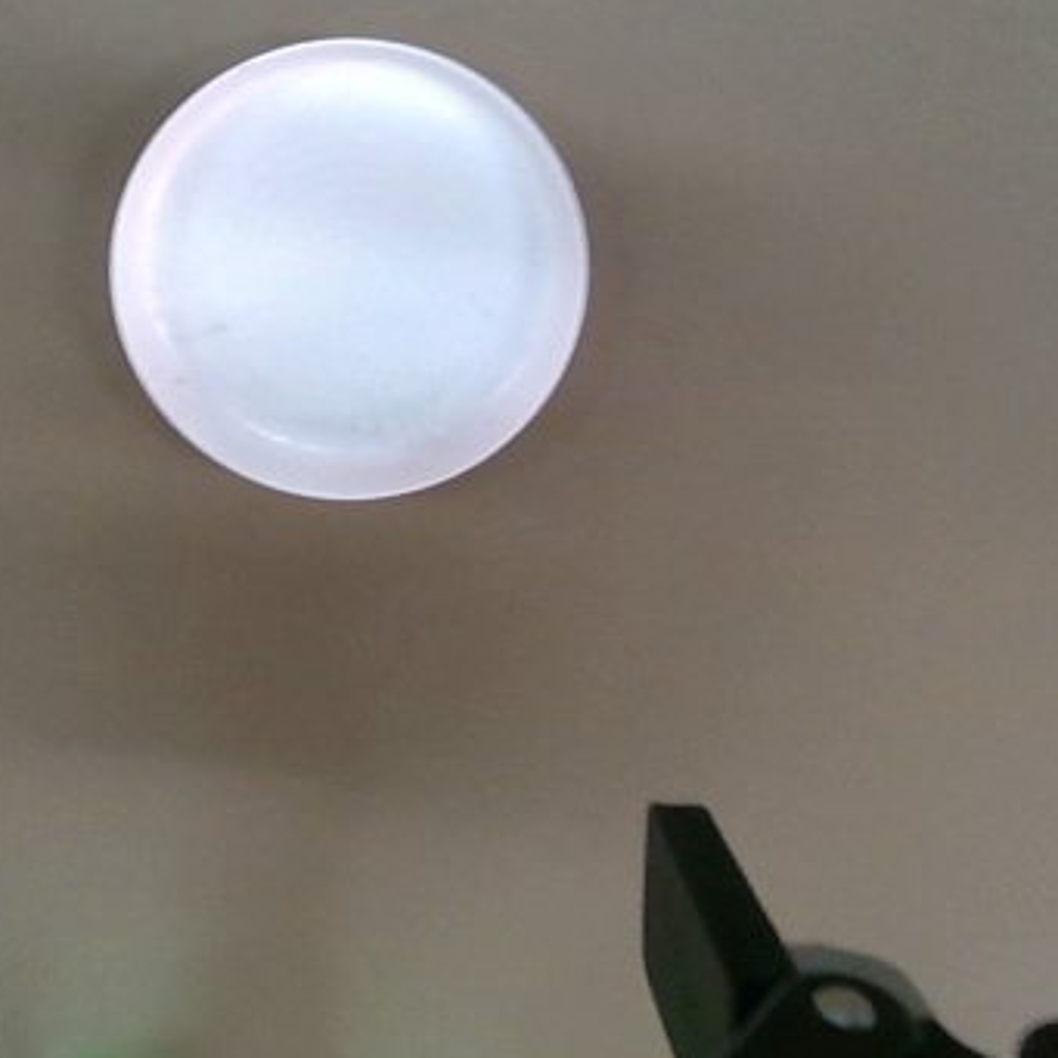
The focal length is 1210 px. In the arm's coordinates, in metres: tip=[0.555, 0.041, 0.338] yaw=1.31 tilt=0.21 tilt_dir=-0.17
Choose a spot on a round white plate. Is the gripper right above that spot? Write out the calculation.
Round white plate: at (352, 249)
Where the gripper would land: (330, 277)
Error right in the picture ≈ 0.009 m
Error up in the picture ≈ 0.011 m
Picture right, in the arm's axes = (cos(yaw), sin(yaw)) = (cos(1.31), sin(1.31)) = (0.258, 0.966)
Picture up, in the arm's axes = (-sin(yaw), cos(yaw)) = (-0.966, 0.258)
Move = error right × picture right + error up × picture up = 0.009 × (0.258, 0.966) + 0.011 × (-0.966, 0.258) = (-0.008, 0.012) m
New position = tip + move = (0.555, 0.041) + (-0.008, 0.012) = (0.547, 0.053) m
Length of the move = √((-0.008)² + 0.012²) = 0.014 m
Lined up (within 0.02 m)? 0.014 < 0.02, so yes
